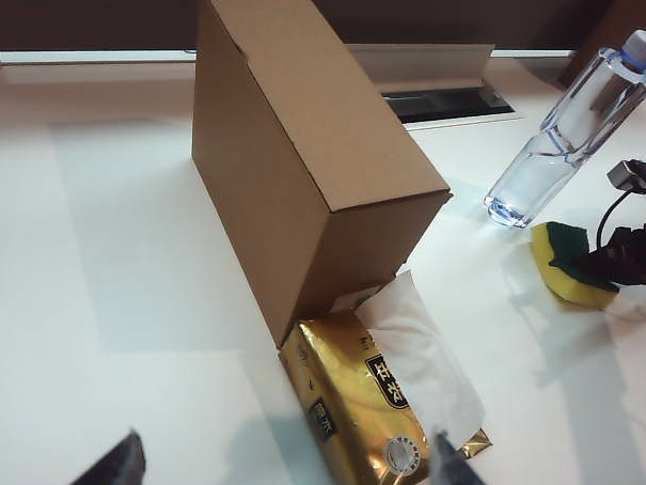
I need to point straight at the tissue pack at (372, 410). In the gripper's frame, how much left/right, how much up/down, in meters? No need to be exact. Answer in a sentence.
To center the tissue pack at (372, 410) on the tool axis, the gripper moves 0.03m to the right and 0.17m down.
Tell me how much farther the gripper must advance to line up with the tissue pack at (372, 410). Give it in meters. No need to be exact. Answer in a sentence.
The fingertips would come level with the tissue pack at (372, 410) after a forward move of 0.17m.
